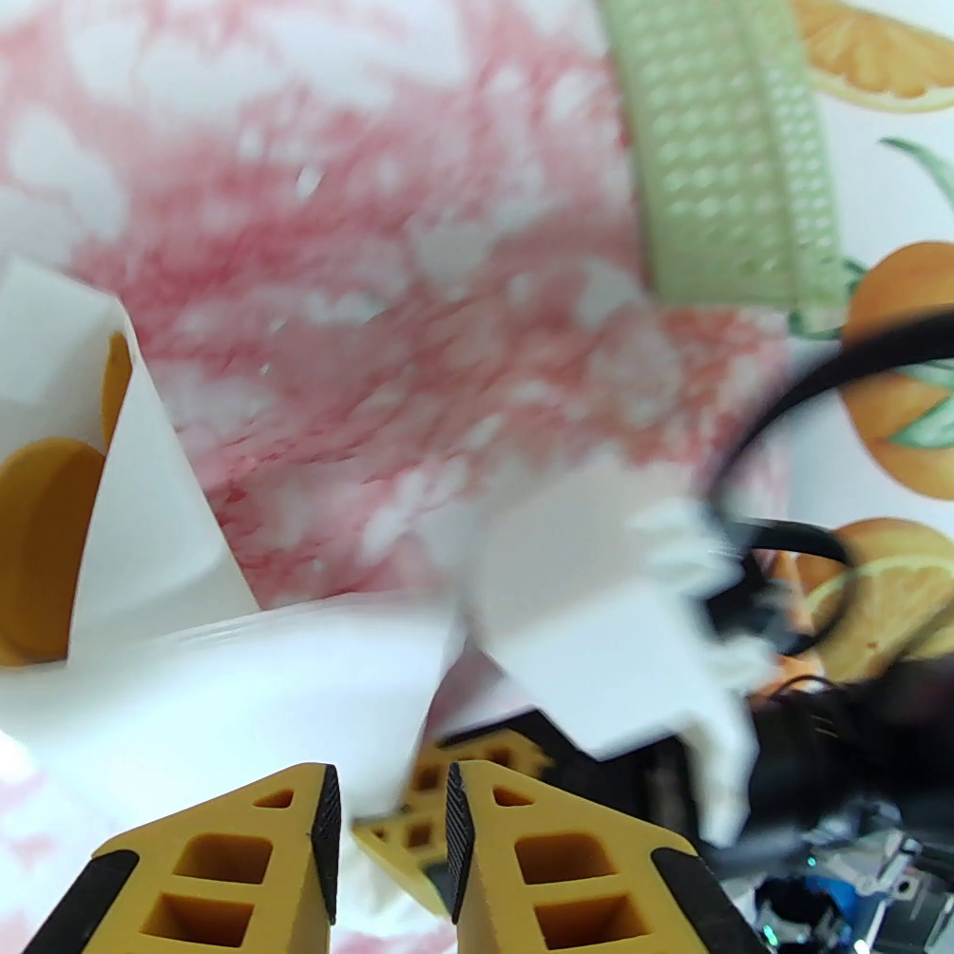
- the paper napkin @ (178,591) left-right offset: Left 39 mm
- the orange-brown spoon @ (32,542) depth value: 114 mm
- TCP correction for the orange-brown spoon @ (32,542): Left 66 mm; up 17 mm
